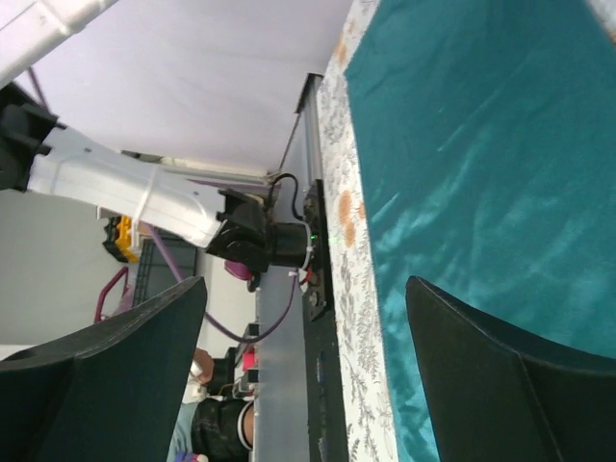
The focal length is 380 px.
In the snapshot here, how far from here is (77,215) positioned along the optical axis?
8.083 feet

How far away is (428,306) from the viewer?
0.395ft

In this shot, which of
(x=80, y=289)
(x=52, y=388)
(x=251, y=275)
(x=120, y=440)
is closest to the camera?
(x=52, y=388)

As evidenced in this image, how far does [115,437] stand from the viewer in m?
0.080

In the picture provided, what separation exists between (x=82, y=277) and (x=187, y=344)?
258.6 cm

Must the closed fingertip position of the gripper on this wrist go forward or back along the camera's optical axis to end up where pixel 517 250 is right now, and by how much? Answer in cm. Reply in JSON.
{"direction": "forward", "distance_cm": 4.4}

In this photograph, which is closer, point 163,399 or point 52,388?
point 52,388

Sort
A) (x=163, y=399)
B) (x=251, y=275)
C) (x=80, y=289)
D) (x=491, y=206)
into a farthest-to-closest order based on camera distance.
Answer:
(x=80, y=289)
(x=251, y=275)
(x=491, y=206)
(x=163, y=399)

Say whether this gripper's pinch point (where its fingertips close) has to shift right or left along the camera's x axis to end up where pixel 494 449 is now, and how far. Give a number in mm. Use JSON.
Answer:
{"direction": "right", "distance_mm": 40}

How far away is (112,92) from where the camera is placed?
26.00 inches

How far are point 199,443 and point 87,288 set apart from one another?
1657 millimetres

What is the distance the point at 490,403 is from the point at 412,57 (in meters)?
0.308

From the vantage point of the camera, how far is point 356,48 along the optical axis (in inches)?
18.07

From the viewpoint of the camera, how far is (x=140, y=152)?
2.613ft

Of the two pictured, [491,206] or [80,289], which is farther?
[80,289]

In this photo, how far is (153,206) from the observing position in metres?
0.427

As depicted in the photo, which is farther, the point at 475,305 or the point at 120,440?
the point at 475,305

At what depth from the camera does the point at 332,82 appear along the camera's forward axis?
54.2 centimetres

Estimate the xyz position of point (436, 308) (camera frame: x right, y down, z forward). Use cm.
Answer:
(3.8, 2.2, 11.3)

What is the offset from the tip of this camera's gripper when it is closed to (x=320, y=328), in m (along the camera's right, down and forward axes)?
(0.017, 0.100, 0.333)

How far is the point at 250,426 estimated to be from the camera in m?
0.954

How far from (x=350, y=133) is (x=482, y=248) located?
0.876ft

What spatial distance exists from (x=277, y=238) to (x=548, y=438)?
44.2cm

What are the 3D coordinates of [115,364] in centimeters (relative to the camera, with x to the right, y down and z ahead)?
(-4.1, 2.8, 8.0)

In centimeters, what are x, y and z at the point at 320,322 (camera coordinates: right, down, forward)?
(1.6, 11.2, 48.5)

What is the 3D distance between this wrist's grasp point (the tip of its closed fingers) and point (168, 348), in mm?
58

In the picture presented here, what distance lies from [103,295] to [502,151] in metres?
2.518
